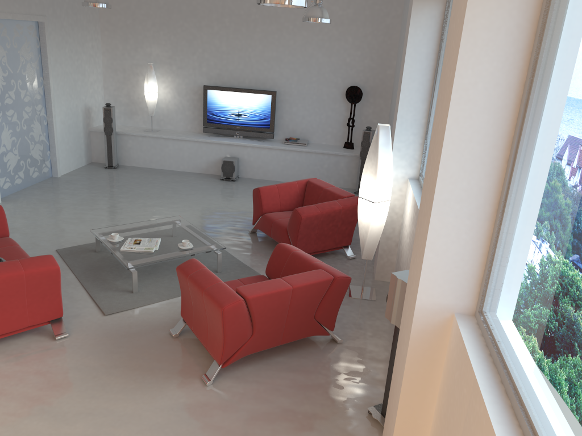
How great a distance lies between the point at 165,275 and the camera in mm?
5380

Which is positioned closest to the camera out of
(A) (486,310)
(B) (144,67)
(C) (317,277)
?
(A) (486,310)

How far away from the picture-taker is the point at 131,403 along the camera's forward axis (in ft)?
11.6

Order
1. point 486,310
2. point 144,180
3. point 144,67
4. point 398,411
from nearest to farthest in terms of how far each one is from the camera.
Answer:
point 486,310, point 398,411, point 144,180, point 144,67

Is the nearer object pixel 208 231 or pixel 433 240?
pixel 433 240

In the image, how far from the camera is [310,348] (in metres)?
4.31

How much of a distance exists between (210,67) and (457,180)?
7815 mm

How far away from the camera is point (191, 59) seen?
9.38 metres

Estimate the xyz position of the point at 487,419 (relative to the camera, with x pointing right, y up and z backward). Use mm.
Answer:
(742, -761, -1904)

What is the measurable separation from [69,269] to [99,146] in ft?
15.6

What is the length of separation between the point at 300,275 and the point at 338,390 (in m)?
0.91

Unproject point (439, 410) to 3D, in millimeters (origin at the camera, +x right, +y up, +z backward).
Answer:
(795, -1036, -2707)

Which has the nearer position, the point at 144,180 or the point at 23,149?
the point at 23,149

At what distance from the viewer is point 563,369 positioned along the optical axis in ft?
5.29

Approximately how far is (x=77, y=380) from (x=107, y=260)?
2.09m

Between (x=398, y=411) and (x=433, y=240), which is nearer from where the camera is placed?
(x=433, y=240)

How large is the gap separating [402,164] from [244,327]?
2.51m

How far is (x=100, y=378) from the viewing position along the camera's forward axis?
12.3 ft

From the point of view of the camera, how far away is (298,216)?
5640mm

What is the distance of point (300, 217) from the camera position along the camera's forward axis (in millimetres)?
5620

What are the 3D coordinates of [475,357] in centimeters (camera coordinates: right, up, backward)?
(82, -62, -224)

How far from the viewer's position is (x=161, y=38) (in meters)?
9.33

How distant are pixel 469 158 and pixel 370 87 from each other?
7.11 meters
